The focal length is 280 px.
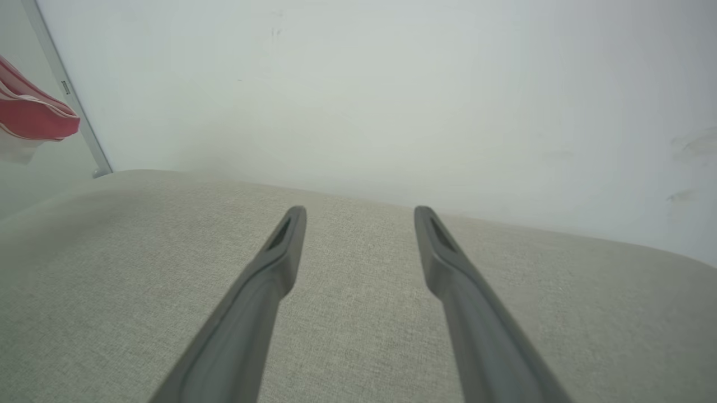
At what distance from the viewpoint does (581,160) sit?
1.500ft

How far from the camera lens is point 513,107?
17.83 inches

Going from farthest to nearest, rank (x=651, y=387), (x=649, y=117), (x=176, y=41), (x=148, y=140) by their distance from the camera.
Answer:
1. (x=148, y=140)
2. (x=176, y=41)
3. (x=649, y=117)
4. (x=651, y=387)

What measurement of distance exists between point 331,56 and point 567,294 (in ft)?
1.654

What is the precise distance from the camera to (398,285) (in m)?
0.282

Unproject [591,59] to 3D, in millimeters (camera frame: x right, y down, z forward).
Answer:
(351, -207, 392)

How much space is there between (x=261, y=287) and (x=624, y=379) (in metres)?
0.299

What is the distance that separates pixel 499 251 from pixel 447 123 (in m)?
0.258

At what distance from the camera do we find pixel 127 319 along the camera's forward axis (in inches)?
9.73

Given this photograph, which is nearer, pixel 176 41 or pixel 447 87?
pixel 447 87

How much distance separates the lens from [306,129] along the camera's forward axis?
1.922ft

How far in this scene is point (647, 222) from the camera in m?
0.467

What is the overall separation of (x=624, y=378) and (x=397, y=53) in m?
0.498

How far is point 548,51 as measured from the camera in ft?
1.328

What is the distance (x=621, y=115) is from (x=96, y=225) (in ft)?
2.654

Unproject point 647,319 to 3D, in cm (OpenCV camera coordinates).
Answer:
(28.5, 12.1, 25.0)

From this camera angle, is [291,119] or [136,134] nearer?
[291,119]

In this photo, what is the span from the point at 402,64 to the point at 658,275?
463 mm

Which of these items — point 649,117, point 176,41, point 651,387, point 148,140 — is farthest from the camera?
point 148,140

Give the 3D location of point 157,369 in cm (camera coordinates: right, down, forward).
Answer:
(-16.2, 14.0, 21.1)

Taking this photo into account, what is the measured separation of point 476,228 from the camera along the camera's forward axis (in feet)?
1.274

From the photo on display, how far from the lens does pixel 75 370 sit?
0.684ft

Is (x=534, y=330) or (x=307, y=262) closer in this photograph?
(x=534, y=330)
